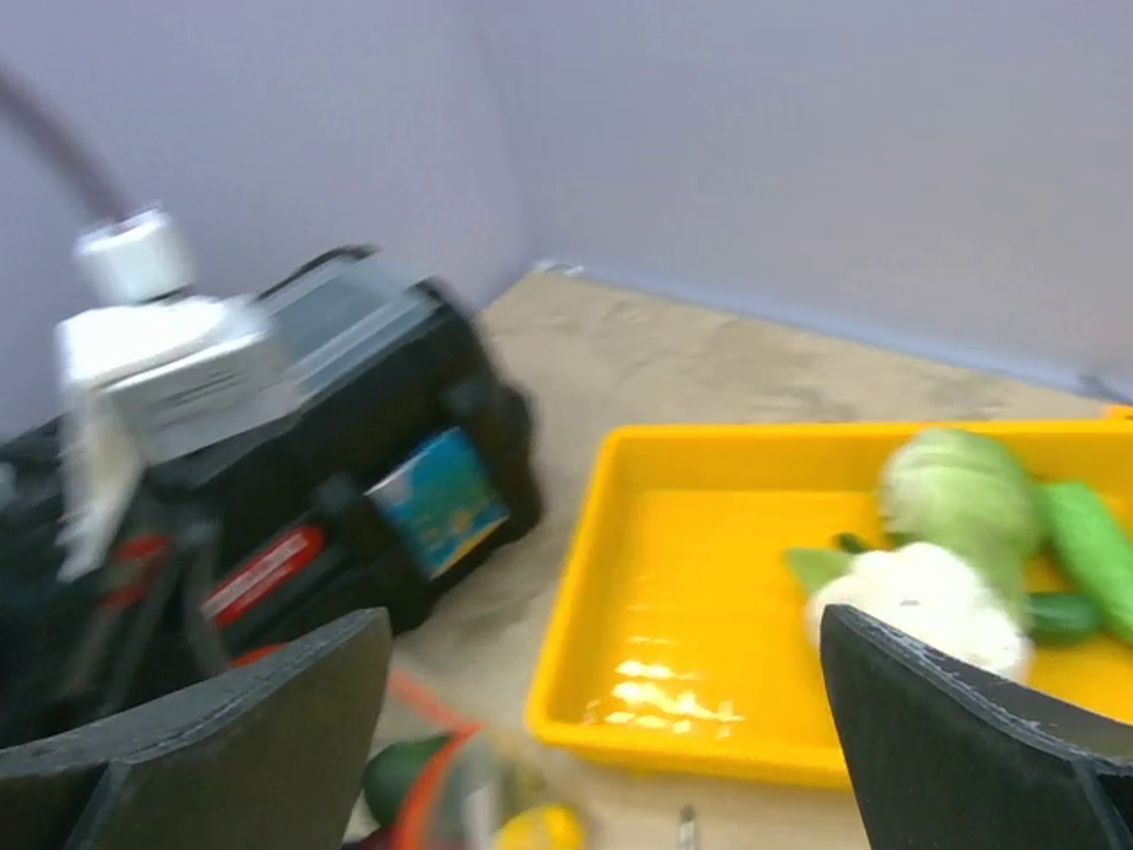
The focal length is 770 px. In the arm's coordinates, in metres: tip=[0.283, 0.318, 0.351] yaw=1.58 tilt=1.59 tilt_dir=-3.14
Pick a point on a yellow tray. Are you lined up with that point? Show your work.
Yellow tray: pixel (678, 673)
Where the gripper would land if it went straight down: below the image
Error right in the image ≈ -0.025 m
Error up in the image ≈ 0.188 m
Image right, in the arm's axes = (cos(yaw), sin(yaw)) = (cos(1.58), sin(1.58)) = (-0.009, 1.000)
Image up, in the arm's axes = (-sin(yaw), cos(yaw)) = (-1.000, -0.009)
Move = error right * image right + error up * image up = -0.025 * (-0.009, 1.000) + 0.188 * (-1.000, -0.009) = (-0.188, -0.027) m
Goal = tip + move = (0.283, 0.318) + (-0.188, -0.027) = (0.095, 0.291) m
Length of the move = sqrt((-0.188)^2 + (-0.027)^2) = 0.190 m
Lined up (within 0.02 m)? 0.190 >= 0.02, so no
